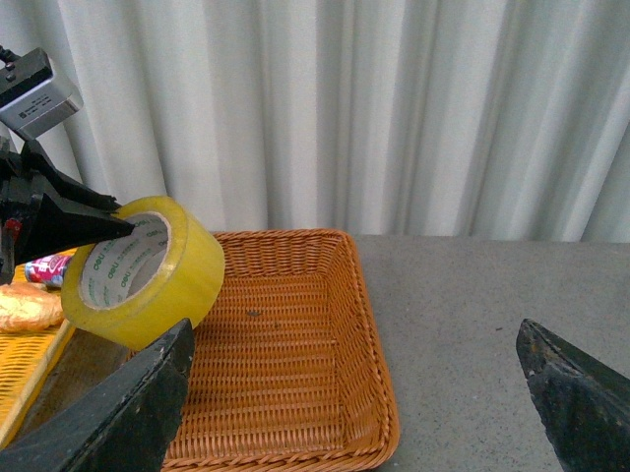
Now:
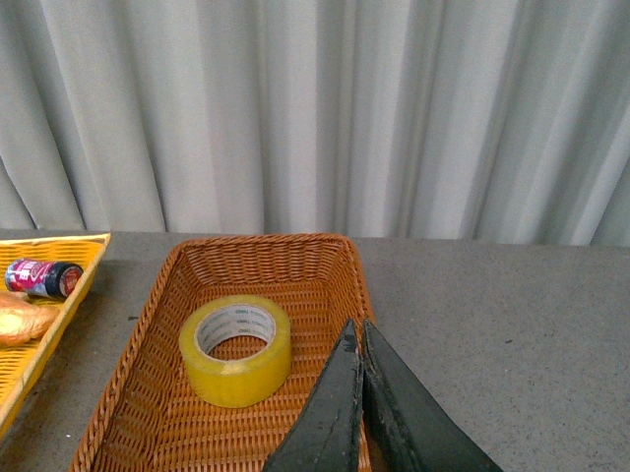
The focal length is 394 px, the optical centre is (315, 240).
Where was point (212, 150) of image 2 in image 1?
[218, 151]
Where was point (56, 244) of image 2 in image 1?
hidden
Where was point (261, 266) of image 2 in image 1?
[264, 260]
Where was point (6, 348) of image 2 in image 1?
[27, 334]
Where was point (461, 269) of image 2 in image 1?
[455, 264]
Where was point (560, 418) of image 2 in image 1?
hidden
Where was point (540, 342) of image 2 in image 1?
hidden
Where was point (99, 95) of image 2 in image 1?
[113, 99]
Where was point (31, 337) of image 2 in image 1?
[50, 324]
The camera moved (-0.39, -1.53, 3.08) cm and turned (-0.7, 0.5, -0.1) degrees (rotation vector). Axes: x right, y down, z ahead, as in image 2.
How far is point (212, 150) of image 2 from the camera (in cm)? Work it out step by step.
Same point in image 1: (218, 151)
Lens distortion: small
Without the rotation = (218, 151) rotated by (0.7, -0.5, 0.1) degrees = (214, 146)
Parallax in y = 146 - 150 = -4 px, too small to triangulate
Depth by eye ≈ 59.2 cm
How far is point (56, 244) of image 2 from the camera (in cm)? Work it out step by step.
Same point in image 1: hidden, so can't triangulate
Depth by eye ≈ 54.8 cm
